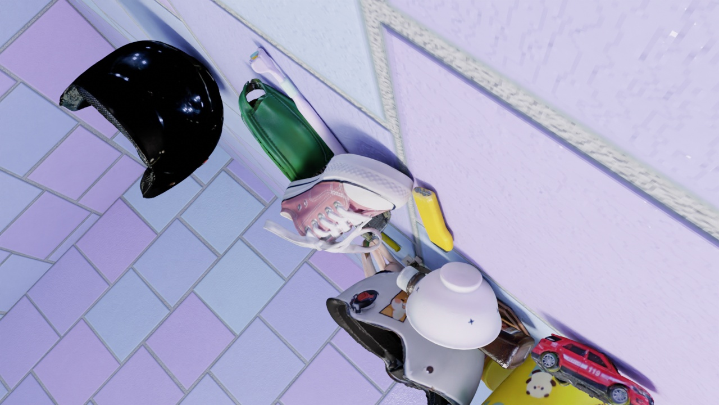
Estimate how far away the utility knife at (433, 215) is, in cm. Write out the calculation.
Opposite edges: (421, 186), (446, 252)
Actual size parallel to the image plane ≈ 7.4 cm
Size in the image = √((446 - 421)² + (252 - 186)²) = 71 px
Focal length ≈ 520 px
Depth = focal length · actual size / size in the image = 520 · 7.4 / 71 = 54.2 cm
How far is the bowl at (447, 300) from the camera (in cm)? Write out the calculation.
Opposite edges: (406, 306), (498, 307)
Actual size parallel to the image plane ≈ 11.2 cm
Size in the image = √((498 - 406)² + (307 - 306)²) = 92 px
Depth = focal length · actual size / size in the image = 520 · 11.2 / 92 = 63.3 cm
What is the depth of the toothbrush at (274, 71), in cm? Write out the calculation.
Opposite edges: (252, 54), (346, 151)
Actual size parallel to the image plane ≈ 15.1 cm
Size in the image = √((346 - 252)² + (151 - 54)²) = 135 px
Depth = focal length · actual size / size in the image = 520 · 15.1 / 135 = 58.2 cm
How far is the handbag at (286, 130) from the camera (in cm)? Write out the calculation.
Opposite edges: (245, 83), (316, 175)
Actual size parallel to the image plane ≈ 14.8 cm
Size in the image = √((316 - 245)² + (175 - 83)²) = 116 px
Depth = focal length · actual size / size in the image = 520 · 14.8 / 116 = 66.3 cm
